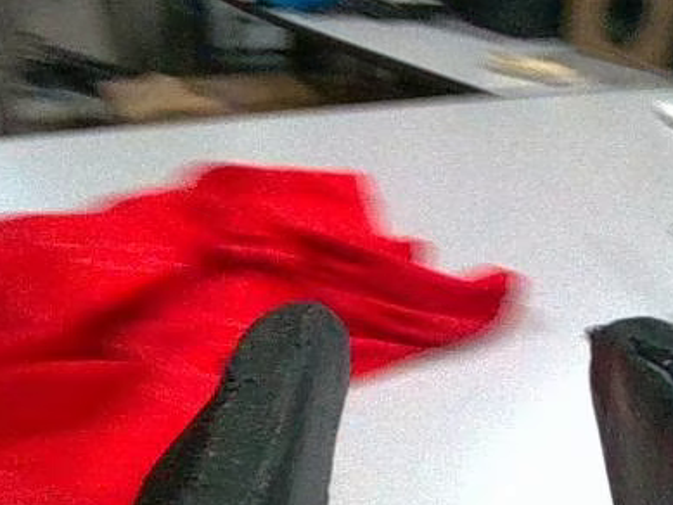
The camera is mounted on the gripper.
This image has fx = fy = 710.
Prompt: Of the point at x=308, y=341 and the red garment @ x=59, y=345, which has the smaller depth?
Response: the point at x=308, y=341

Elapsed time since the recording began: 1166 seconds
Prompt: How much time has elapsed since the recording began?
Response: The elapsed time since the recording began is 1166 seconds.

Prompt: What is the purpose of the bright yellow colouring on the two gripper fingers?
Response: The fingers are black, not yellow.

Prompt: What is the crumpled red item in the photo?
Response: A piece of fabric

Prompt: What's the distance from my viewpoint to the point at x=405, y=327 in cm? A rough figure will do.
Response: 34 cm

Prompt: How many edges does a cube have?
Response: Twelve edges

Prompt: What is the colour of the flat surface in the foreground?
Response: White

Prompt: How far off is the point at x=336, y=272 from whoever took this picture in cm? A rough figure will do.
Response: 35 cm

